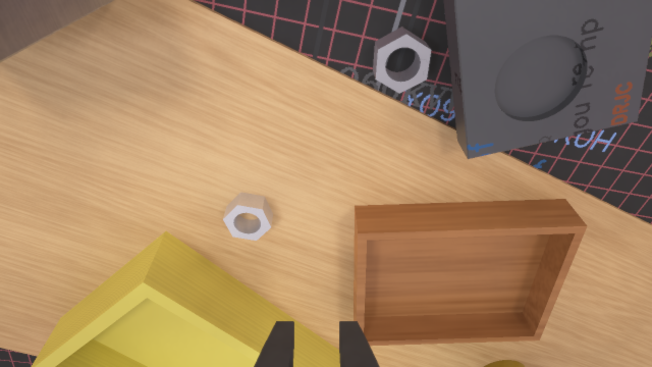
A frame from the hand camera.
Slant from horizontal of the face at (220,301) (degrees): 90
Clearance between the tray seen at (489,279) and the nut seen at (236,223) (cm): 3.9
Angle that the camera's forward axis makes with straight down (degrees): 35
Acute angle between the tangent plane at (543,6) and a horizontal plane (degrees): 0
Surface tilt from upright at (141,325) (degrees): 90
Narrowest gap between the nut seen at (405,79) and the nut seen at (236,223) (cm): 7.6
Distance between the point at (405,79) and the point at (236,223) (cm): 10.0
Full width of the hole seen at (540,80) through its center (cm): 3.2
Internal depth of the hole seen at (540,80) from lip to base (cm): 0.4
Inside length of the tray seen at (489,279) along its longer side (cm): 9.2
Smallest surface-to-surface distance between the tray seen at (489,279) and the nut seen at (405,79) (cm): 5.9
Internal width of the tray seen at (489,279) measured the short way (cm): 7.4
